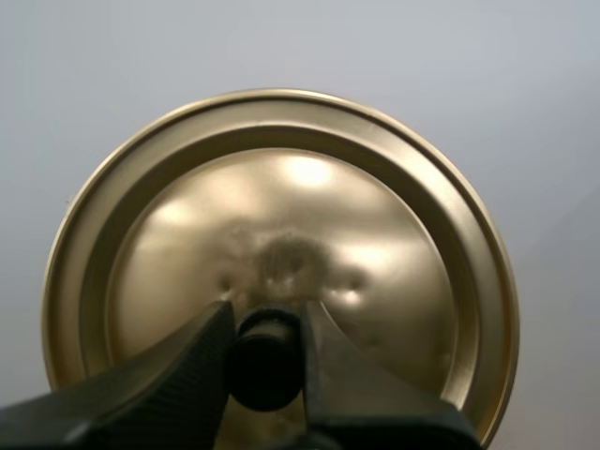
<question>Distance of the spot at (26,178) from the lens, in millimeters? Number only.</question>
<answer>464</answer>
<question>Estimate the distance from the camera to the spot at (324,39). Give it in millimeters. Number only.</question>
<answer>463</answer>
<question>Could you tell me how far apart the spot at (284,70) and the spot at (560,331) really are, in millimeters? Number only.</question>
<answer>551</answer>
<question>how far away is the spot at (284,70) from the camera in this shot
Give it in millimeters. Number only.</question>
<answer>465</answer>
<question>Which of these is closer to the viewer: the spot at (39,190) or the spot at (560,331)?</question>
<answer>spot at (39,190)</answer>
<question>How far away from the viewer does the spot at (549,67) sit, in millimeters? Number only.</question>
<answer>475</answer>
